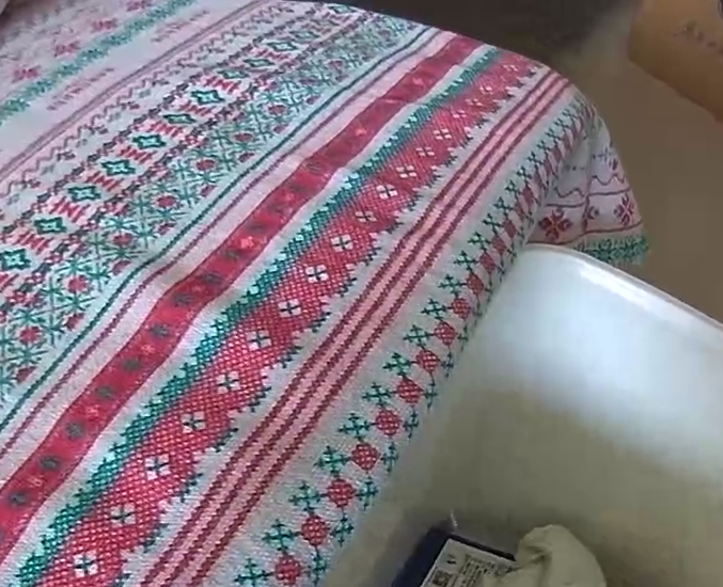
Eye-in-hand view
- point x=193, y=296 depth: 182 mm
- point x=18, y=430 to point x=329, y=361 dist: 84 mm
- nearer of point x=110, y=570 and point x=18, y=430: Point x=110, y=570
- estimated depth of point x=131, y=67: 283 mm
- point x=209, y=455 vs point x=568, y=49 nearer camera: Point x=209, y=455
